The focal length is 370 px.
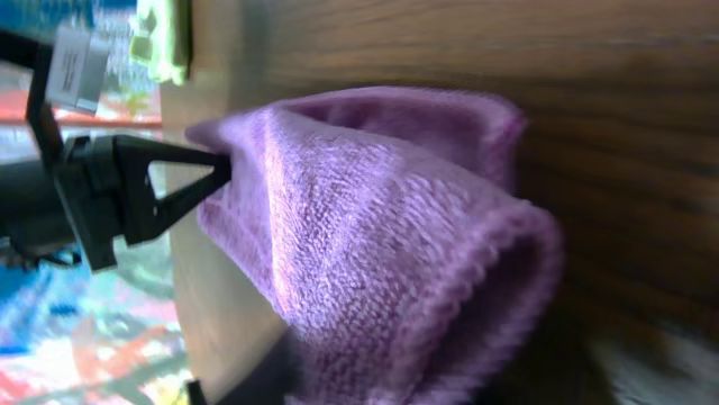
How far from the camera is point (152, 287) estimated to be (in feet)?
3.919

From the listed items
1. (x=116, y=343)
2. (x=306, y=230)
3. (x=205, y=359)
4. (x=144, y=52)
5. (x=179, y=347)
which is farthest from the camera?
(x=179, y=347)

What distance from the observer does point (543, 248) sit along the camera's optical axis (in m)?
0.068

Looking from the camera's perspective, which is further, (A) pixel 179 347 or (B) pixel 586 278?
(A) pixel 179 347

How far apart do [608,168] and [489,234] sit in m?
0.025

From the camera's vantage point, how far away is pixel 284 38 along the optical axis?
181 millimetres

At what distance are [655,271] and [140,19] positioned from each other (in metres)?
0.546

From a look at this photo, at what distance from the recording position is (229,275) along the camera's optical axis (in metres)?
0.340

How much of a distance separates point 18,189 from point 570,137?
0.251m

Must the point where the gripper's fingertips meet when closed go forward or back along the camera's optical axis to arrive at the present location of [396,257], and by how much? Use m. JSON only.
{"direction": "back", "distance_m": 0.023}

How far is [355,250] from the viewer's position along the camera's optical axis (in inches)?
3.08

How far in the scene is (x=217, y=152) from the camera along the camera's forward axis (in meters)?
0.257

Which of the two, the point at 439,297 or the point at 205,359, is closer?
the point at 439,297

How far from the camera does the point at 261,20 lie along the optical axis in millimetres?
209

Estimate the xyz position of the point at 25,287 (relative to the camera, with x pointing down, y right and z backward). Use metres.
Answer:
(0.246, -0.940, -1.026)

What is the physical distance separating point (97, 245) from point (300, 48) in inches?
5.91

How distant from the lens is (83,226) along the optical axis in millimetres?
188

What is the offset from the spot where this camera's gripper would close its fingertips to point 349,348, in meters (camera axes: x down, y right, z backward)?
(-0.005, -0.001, 0.021)

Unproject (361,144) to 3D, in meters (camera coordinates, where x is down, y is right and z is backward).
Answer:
(-0.014, 0.001, -0.088)

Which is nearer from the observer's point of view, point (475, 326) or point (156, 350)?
point (475, 326)

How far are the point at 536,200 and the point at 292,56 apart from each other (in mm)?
138

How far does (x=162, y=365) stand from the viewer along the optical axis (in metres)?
1.291

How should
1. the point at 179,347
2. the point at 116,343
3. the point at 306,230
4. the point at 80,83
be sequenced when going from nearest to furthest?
the point at 306,230 → the point at 80,83 → the point at 116,343 → the point at 179,347

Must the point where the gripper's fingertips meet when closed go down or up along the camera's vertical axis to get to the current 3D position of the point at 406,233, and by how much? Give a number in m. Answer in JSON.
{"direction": "up", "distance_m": 0.028}

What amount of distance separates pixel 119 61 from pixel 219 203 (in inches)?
36.75

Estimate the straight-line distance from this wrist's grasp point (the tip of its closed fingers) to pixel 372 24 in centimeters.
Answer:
9.7

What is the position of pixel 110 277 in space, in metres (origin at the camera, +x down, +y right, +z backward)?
(0.239, -0.767, -1.129)
